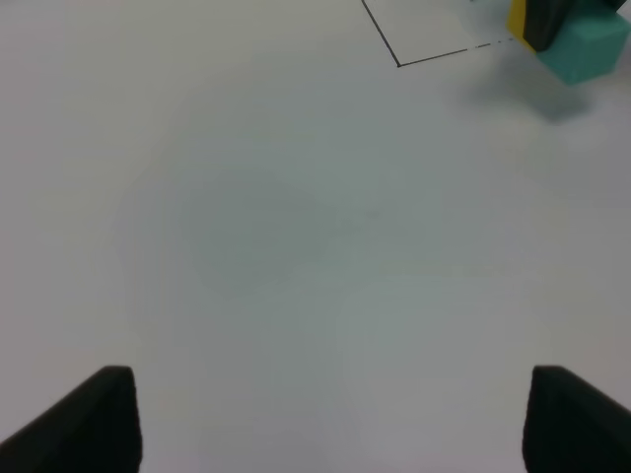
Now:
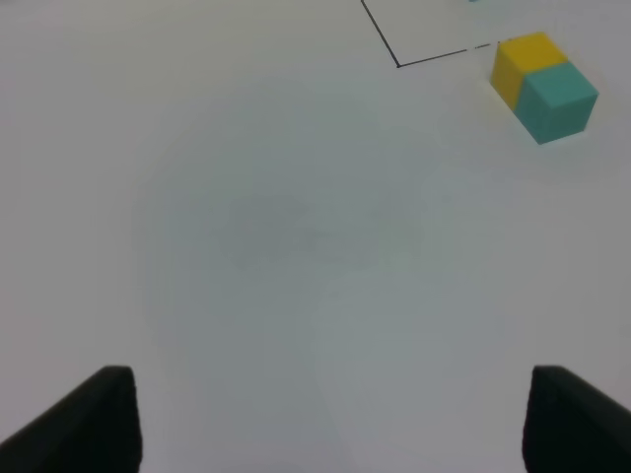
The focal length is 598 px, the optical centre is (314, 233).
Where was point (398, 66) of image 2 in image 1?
[399, 66]
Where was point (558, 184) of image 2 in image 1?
[560, 183]
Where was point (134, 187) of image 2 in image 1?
[134, 186]
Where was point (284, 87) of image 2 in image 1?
[284, 86]
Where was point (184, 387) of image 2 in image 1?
[184, 386]
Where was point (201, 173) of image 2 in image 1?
[201, 173]
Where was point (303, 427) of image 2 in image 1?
[303, 426]
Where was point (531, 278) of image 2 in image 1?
[533, 276]
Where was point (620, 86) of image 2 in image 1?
[622, 84]
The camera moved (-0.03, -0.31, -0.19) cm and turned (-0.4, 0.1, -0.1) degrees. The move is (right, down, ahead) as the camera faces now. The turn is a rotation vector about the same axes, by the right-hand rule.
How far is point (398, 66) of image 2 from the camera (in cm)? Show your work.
Same point in image 1: (399, 66)
Lens distortion: small
Without the rotation = (399, 66) rotated by (0.4, -0.1, 0.1) degrees = (398, 62)
Disparity in y = 62 - 66 = -4 px, too small to triangulate
Estimated depth ~ 43.4 cm
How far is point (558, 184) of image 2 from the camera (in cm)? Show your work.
Same point in image 1: (560, 183)
Lens distortion: small
Without the rotation = (560, 183) rotated by (0.4, -0.1, 0.1) degrees = (559, 179)
Disparity in y = 179 - 184 = -5 px, too small to triangulate
Estimated depth ~ 34.9 cm
